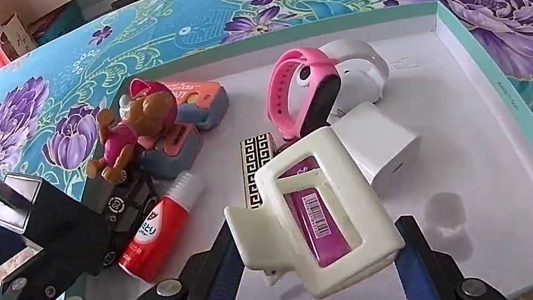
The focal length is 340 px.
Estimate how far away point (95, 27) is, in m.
0.41
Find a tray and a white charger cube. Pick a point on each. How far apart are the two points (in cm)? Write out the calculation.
Tray: pixel (490, 177), depth: about 18.3 cm
White charger cube: pixel (378, 142), depth: about 17.9 cm
Gap in the image plane: about 7.5 cm
Depth gap = 18.3 - 17.9 = 0.4 cm
Total distance = sqrt(gap in the image plane^2 + depth gap^2) = sqrt(7.5^2 + 0.4^2) = 7.5 cm
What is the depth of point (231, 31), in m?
0.33
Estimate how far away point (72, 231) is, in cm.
11.1
